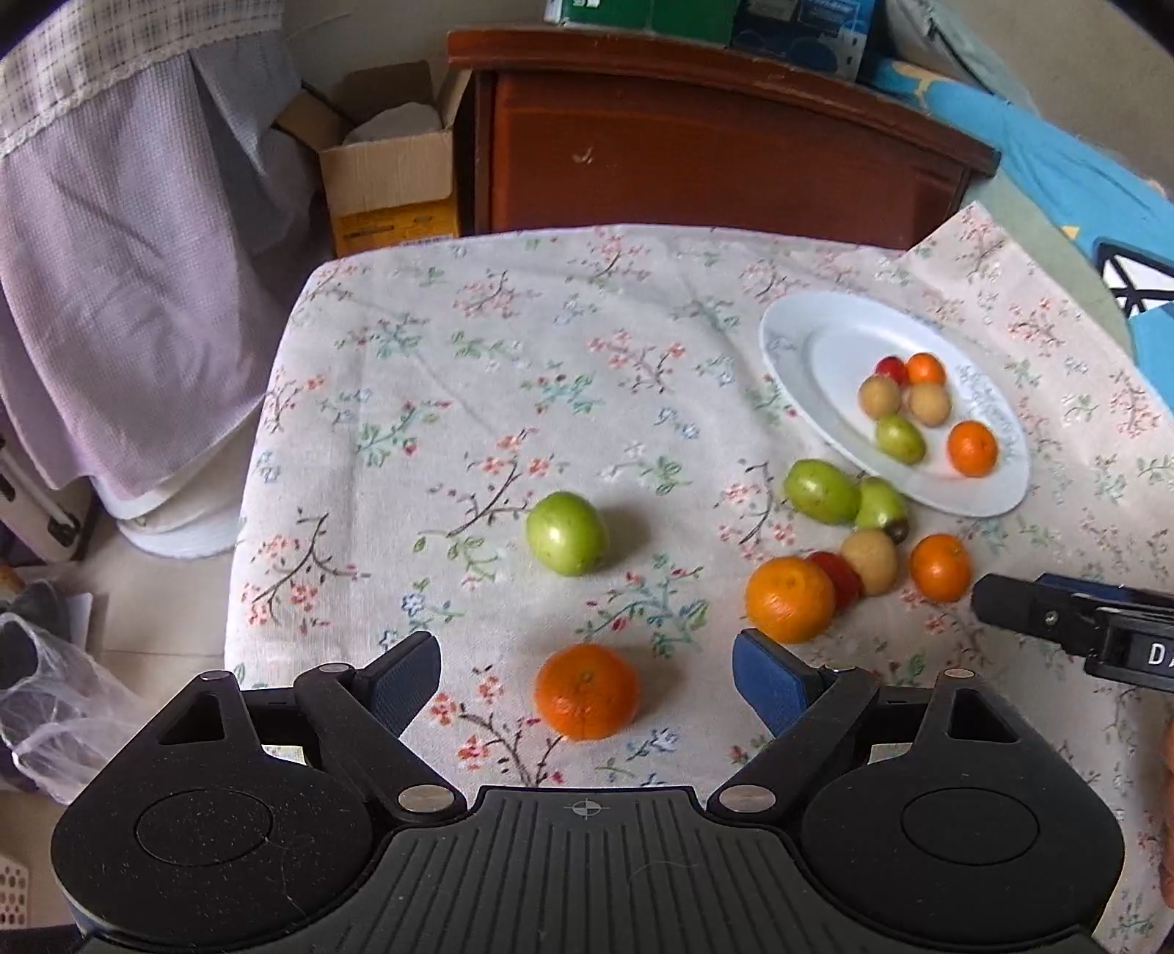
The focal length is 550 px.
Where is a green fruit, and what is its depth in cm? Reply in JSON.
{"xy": [564, 528], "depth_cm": 19.7}
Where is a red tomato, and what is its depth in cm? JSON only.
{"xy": [845, 581], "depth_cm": 20.5}
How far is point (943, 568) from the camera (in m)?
0.205
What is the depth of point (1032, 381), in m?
0.355
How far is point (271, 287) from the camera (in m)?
0.423
